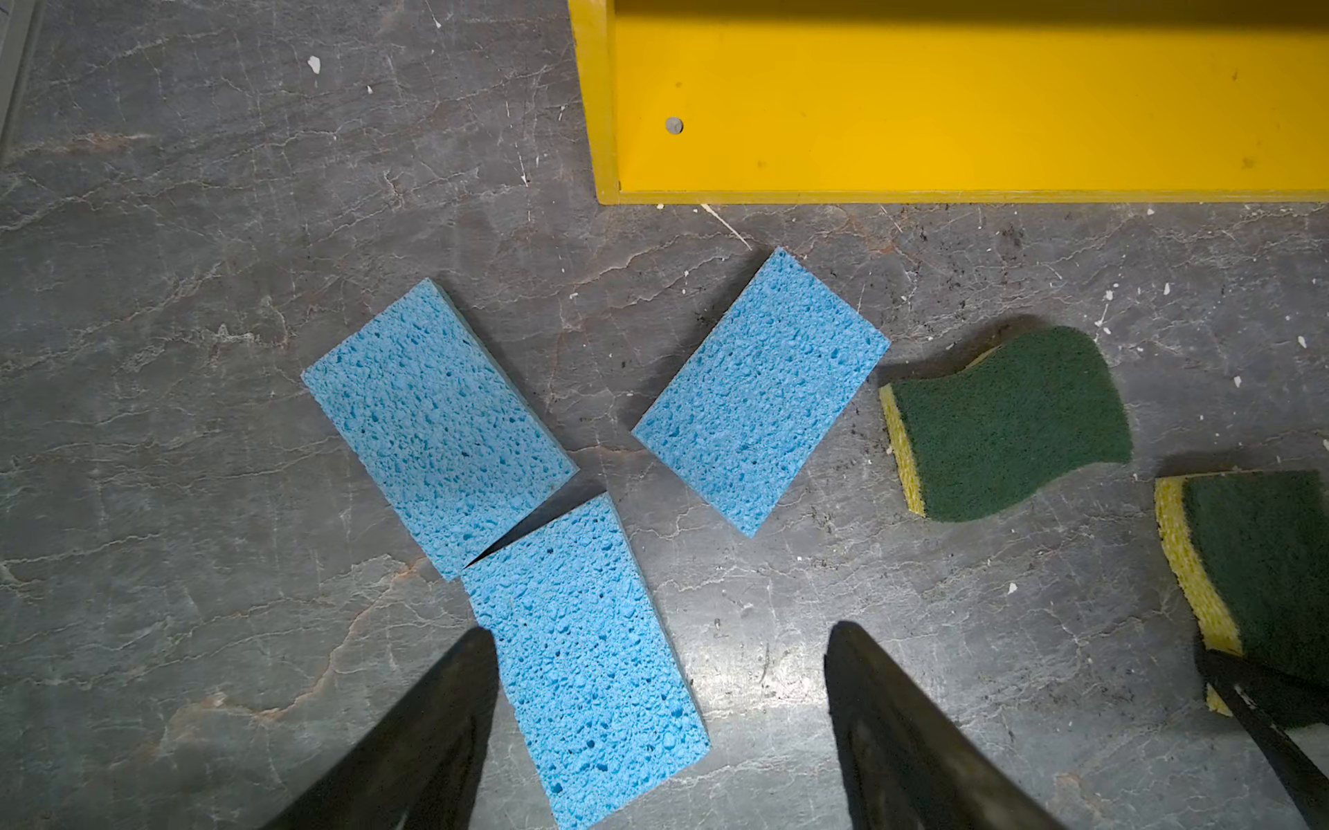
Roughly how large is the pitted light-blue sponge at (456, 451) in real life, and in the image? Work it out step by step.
Actual size ≈ 11.8 cm
Endpoints: (361, 328), (513, 525)
Apparent size = sqrt((513 - 361)^2 + (525 - 328)^2) = 249 px
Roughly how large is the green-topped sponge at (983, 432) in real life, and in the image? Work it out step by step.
Actual size ≈ 11.3 cm
Endpoints: (898, 464), (1112, 385)
Apparent size = sqrt((1112 - 898)^2 + (464 - 385)^2) = 228 px
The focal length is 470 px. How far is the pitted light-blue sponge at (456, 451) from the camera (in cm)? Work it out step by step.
Depth = focal length * actual size / apparent size = 470 * 11.8 / 249 = 22.3 cm
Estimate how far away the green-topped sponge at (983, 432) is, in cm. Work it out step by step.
Depth = focal length * actual size / apparent size = 470 * 11.3 / 228 = 23.3 cm
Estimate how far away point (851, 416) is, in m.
0.25
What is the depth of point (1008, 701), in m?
0.23
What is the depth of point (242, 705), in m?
0.22
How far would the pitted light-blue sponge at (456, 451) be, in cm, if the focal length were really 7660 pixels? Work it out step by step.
Depth = focal length * actual size / apparent size = 7660 * 11.8 / 249 = 363.0 cm
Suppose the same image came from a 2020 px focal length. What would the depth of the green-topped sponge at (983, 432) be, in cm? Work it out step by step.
Depth = focal length * actual size / apparent size = 2020 * 11.3 / 228 = 100.1 cm
